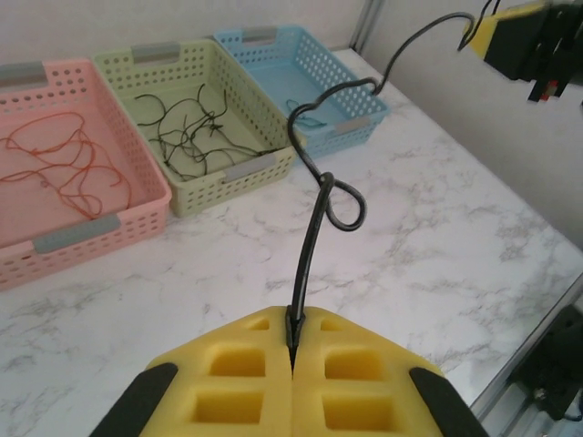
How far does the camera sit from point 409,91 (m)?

around 0.897 m

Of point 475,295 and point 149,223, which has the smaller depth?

point 149,223

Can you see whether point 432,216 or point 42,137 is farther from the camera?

point 432,216

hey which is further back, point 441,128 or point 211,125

point 441,128

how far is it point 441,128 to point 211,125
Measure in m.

around 0.507 m

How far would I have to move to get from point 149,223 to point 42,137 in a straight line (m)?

around 0.238 m

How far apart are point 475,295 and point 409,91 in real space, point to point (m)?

around 0.567 m

